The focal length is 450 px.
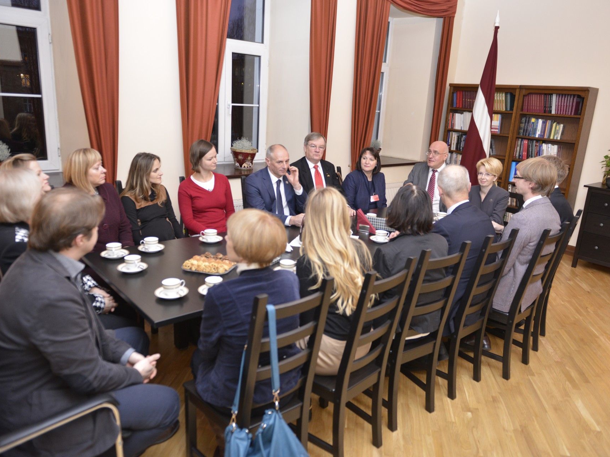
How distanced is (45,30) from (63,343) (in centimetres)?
323

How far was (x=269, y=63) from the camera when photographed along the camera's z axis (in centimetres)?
516

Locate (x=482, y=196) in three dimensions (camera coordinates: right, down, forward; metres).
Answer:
(1.53, -0.27, 3.85)

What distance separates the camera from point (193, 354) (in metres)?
2.02

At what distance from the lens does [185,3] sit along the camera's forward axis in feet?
12.4

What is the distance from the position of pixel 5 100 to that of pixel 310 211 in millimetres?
3003

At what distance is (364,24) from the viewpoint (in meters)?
5.06

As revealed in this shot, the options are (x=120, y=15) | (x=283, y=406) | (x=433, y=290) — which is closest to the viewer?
(x=283, y=406)

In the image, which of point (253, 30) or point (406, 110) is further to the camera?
point (406, 110)

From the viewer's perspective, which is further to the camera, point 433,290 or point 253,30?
point 253,30

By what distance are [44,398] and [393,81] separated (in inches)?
242

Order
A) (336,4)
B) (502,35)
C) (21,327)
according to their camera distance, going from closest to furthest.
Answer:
1. (21,327)
2. (336,4)
3. (502,35)

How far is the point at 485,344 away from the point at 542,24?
14.2ft

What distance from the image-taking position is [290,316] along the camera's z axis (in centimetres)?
159

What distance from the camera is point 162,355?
294 cm

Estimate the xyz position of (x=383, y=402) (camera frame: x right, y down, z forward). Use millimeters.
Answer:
(434, 963, 2481)

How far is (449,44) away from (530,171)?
3.80m

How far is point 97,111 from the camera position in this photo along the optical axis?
3489 mm

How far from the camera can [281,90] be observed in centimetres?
515

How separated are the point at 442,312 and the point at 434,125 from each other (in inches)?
173

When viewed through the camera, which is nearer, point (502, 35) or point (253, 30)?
point (253, 30)

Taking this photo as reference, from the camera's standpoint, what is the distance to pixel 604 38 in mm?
5025

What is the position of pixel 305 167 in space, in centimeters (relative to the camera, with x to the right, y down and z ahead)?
(0, -56, 413)
